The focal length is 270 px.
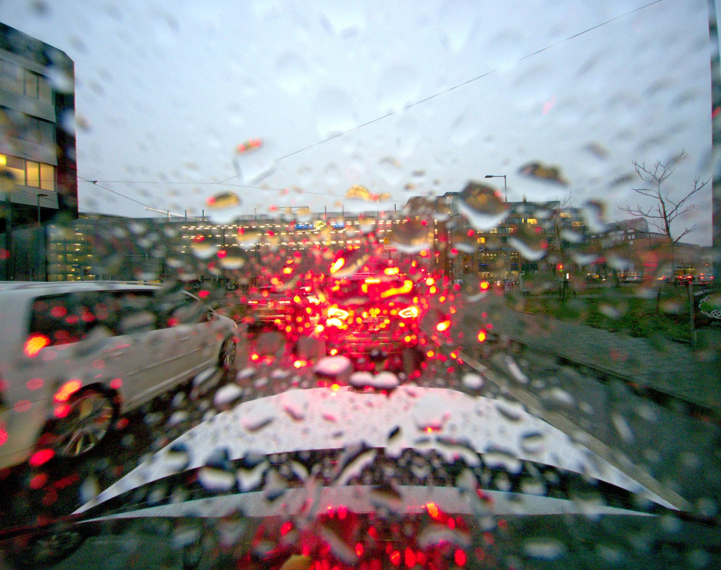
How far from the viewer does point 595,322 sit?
26.1ft

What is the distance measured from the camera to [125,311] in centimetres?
298

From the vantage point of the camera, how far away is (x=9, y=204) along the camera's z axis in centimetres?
2141

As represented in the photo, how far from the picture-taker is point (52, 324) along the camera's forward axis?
2.25 meters

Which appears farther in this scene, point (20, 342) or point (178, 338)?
point (178, 338)

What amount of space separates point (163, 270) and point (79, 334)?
45.2 meters

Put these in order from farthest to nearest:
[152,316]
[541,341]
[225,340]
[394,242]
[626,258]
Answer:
[626,258]
[394,242]
[541,341]
[225,340]
[152,316]

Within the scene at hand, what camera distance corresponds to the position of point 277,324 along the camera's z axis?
32.7 feet

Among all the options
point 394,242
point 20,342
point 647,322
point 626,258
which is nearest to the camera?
point 20,342

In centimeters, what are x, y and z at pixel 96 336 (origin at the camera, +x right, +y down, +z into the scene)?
(-260, 51, 261)

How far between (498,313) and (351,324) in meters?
8.64

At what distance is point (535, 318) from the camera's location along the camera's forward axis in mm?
9450

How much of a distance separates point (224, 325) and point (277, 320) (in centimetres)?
509

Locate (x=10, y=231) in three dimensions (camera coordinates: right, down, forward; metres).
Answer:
(-24.88, -3.56, 18.93)

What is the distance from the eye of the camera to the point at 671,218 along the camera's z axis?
28.0 ft

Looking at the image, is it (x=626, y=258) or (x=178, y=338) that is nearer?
(x=178, y=338)

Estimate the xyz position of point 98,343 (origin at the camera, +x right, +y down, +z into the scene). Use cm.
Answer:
(-257, 57, 260)

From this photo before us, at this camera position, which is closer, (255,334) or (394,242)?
(255,334)

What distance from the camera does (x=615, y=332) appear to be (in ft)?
22.3

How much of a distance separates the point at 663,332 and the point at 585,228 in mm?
9126

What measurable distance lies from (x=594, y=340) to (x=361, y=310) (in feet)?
18.1

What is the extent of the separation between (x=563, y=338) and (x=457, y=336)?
8.12 ft

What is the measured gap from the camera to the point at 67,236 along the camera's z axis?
79547 millimetres
